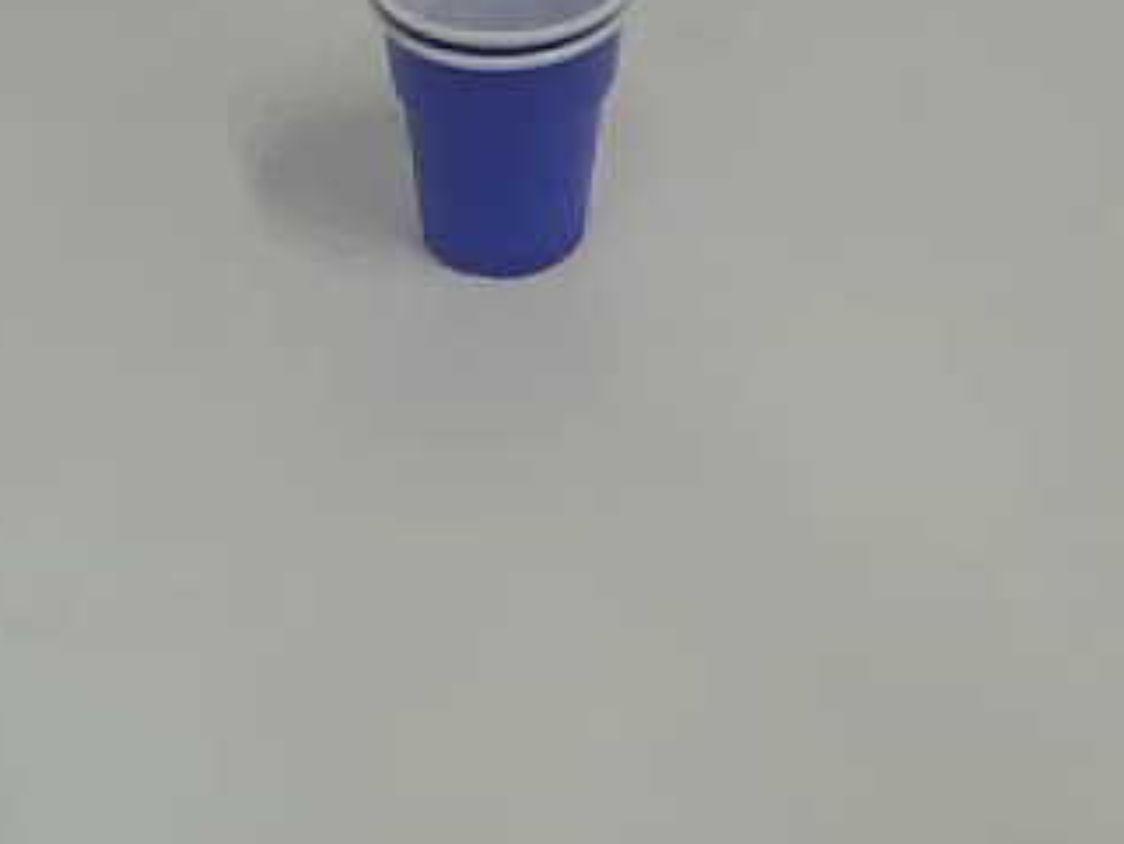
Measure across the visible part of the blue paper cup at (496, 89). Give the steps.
True size ≈ 5.8 cm
Opposite edges: (393, 89), (611, 89)
Size in the image = 611 - 393 = 218 px
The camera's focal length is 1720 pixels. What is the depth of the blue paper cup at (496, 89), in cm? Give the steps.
Distance = focal length * true size / size in the image = 1720 * 5.8 / 218 = 45.8 cm
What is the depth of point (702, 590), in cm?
43.5
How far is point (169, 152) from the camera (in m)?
0.551
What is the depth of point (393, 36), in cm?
45.3
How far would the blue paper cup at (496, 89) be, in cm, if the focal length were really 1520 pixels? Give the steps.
Distance = focal length * true size / size in the image = 1520 * 5.8 / 218 = 40.4 cm
